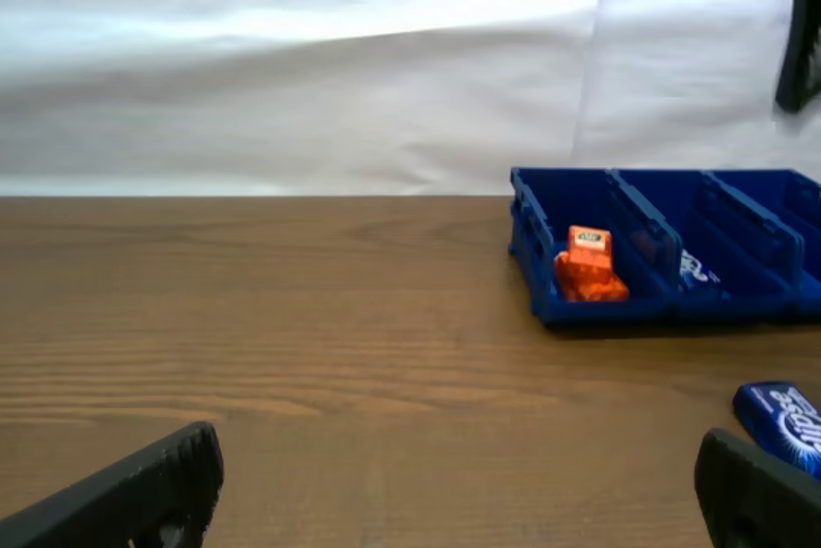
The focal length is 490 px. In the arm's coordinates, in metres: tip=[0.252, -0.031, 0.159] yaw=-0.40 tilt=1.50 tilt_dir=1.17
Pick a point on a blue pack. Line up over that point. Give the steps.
Blue pack: at (795, 434)
Where the gripper would land: below the image
Error right in the image ≈ 0.198 m
Error up in the image ≈ 0.145 m
Image right, in the arm's axes = (cos(yaw), sin(yaw)) = (cos(-0.40), sin(-0.40)) = (0.921, -0.389)
Image up, in the arm's axes = (-sin(yaw), cos(yaw)) = (0.389, 0.921)
Move = error right × image right + error up × image up = 0.198 × (0.921, -0.389) + 0.145 × (0.389, 0.921) = (0.239, 0.057) m
New position = tip + move = (0.252, -0.031) + (0.239, 0.057) = (0.491, 0.026) m
Length of the move = √(0.239² + 0.057²) = 0.246 m
Lined up before the move (within 0.02 m)? 0.246 ≥ 0.02, so no
